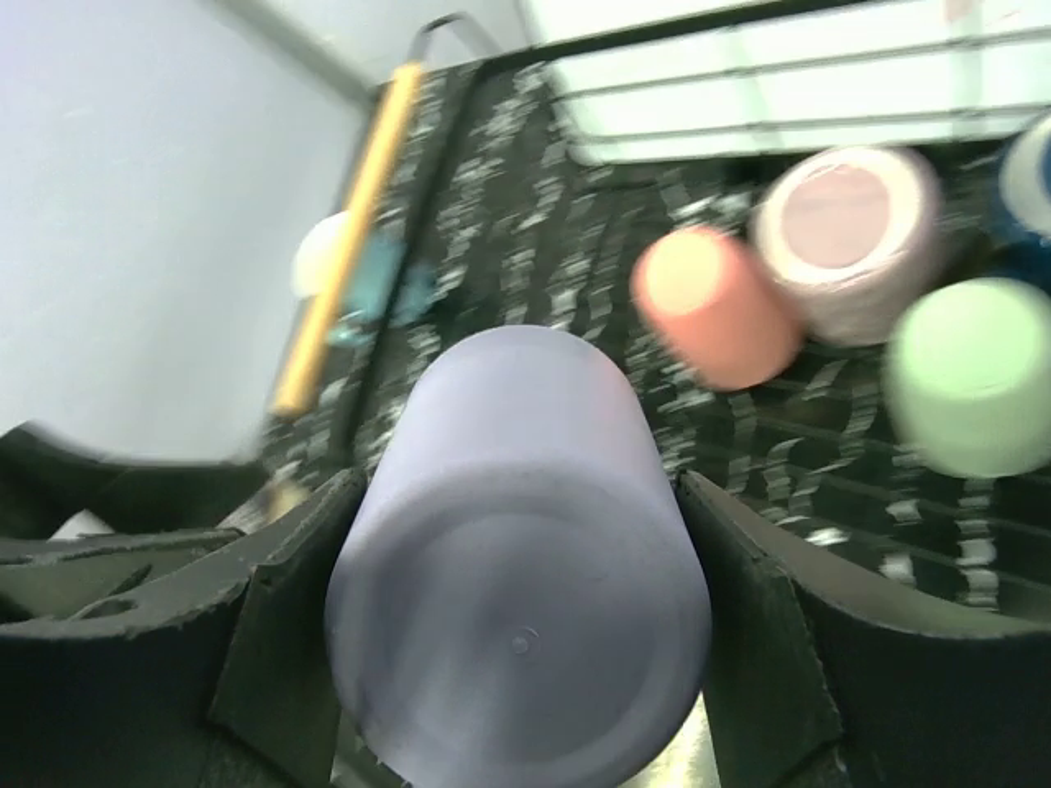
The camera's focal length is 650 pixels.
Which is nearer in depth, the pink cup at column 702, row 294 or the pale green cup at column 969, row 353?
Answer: The pale green cup
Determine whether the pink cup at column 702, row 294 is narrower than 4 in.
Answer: Yep
